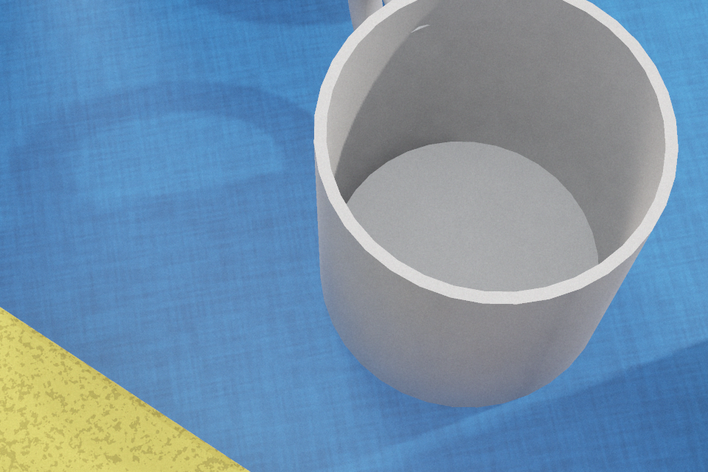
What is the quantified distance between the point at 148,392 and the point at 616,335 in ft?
0.46

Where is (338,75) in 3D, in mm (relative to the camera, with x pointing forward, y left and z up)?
(332, 4, 39)

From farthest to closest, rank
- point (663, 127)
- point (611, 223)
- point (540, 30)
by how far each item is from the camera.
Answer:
point (611, 223) → point (540, 30) → point (663, 127)

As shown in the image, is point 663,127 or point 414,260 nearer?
point 663,127

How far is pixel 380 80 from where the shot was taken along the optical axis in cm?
36.8

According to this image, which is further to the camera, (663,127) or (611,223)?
(611,223)

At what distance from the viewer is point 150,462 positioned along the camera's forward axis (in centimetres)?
35.3

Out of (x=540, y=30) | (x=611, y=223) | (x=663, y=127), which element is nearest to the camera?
(x=663, y=127)

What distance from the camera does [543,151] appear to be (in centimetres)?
41.5

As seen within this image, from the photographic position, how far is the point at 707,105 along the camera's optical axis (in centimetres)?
43.6

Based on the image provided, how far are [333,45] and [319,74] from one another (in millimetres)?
11

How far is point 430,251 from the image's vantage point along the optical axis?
0.41 metres

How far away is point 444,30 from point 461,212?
7.5cm

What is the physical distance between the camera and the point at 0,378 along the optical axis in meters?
0.36

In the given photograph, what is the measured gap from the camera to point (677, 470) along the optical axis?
393 mm

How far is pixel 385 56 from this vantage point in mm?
357

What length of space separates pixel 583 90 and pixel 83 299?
0.16 meters

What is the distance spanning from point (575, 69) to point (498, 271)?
7.4 cm

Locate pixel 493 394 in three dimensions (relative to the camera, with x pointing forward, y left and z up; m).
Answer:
(0.388, -0.040, -0.045)

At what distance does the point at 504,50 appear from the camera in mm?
371

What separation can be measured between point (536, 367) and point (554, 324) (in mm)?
40

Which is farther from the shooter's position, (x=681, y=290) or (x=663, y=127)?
(x=681, y=290)

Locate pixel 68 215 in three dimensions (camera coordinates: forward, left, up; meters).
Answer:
(0.421, 0.088, 0.006)
